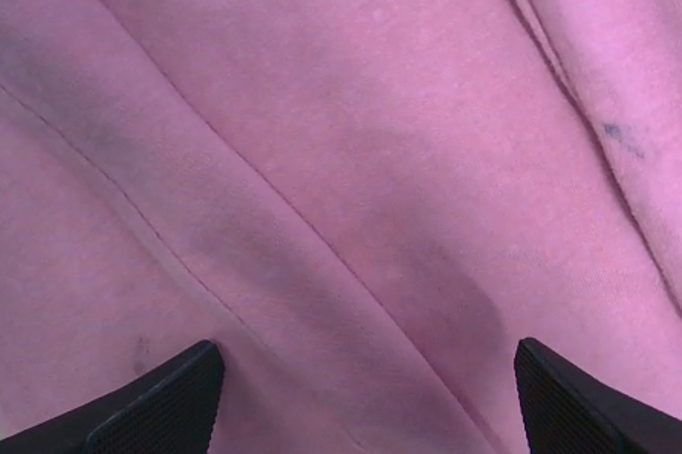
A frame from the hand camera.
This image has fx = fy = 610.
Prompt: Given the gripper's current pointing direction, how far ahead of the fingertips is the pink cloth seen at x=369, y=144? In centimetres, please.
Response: Roughly 3.4 centimeters

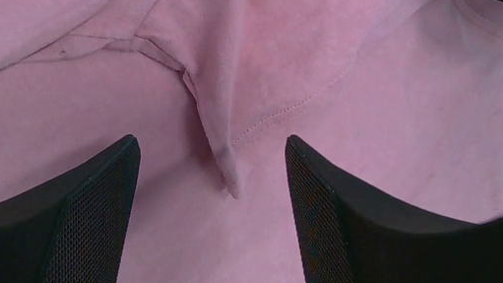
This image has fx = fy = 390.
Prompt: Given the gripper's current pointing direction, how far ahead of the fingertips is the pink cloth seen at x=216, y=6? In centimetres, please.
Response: Roughly 5.7 centimeters

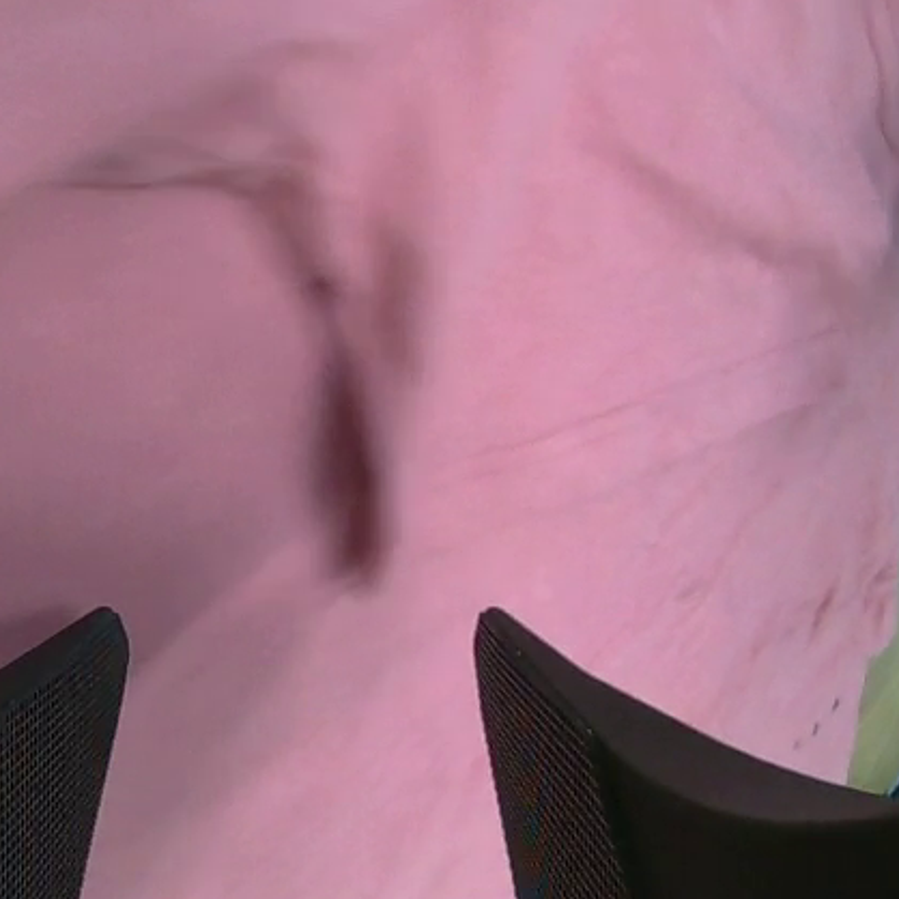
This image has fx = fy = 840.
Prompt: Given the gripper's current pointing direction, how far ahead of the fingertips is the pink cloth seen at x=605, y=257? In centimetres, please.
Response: Roughly 9.7 centimeters

